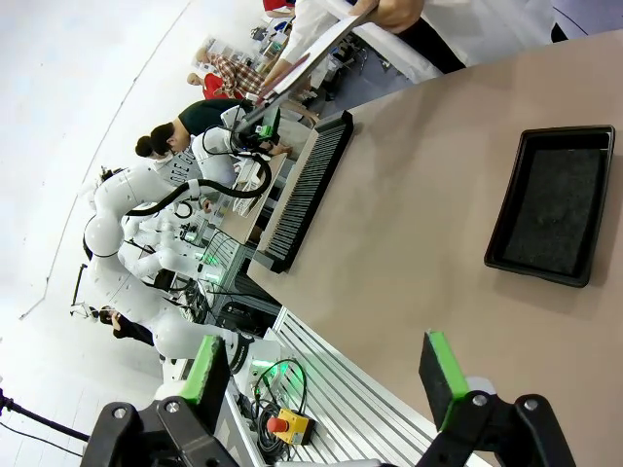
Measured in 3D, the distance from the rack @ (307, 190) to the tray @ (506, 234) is 65.8 cm.
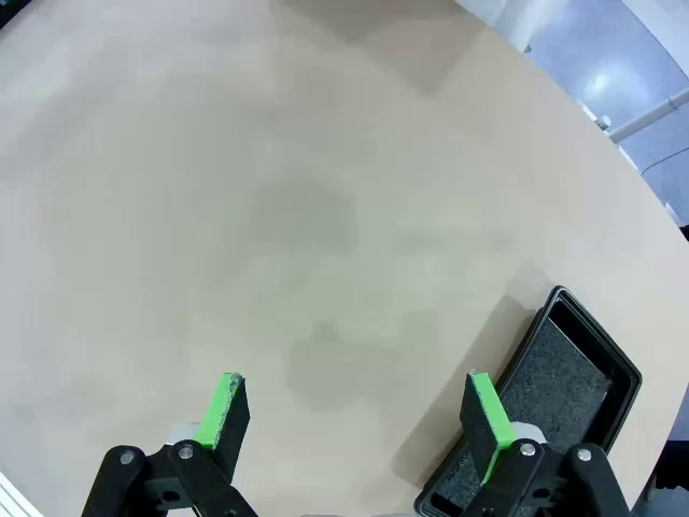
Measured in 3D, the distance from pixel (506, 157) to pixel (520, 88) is 8.3 cm.
